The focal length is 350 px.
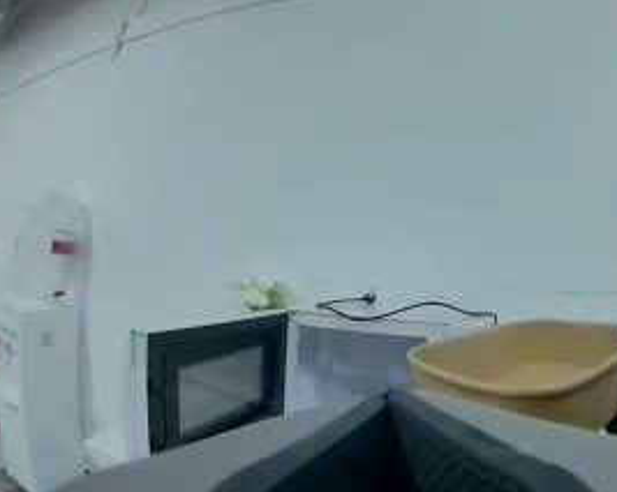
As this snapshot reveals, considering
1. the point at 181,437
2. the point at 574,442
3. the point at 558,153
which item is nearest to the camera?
the point at 574,442

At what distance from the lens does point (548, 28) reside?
0.951 m

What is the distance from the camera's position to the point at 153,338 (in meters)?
0.521

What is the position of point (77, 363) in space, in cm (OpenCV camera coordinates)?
(-124.9, 63.0, 175.5)

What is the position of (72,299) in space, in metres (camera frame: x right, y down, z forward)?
(-1.293, 0.299, 1.819)

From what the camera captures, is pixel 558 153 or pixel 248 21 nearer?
pixel 558 153

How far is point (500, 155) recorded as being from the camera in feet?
3.232

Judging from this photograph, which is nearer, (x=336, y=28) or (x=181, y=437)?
(x=181, y=437)

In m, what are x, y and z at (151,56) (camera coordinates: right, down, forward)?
(-0.931, -1.042, 1.810)

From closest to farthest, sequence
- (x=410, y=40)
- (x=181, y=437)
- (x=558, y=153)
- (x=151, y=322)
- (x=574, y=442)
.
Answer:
(x=574, y=442), (x=181, y=437), (x=558, y=153), (x=410, y=40), (x=151, y=322)

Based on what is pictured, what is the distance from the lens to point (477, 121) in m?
1.029

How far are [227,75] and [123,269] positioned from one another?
1030 mm

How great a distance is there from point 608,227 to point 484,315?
1.612 ft

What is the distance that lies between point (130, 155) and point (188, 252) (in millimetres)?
689

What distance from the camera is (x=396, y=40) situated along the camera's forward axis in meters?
1.195

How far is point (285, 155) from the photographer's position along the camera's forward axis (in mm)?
1323

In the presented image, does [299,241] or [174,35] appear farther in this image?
[174,35]

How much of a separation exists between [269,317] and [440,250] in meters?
0.590

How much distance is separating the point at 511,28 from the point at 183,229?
1554 millimetres

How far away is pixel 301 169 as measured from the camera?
1284 millimetres

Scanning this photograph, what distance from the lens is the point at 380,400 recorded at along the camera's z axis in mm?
104

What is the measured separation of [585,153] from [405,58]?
74.3 centimetres

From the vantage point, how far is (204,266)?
56.19 inches
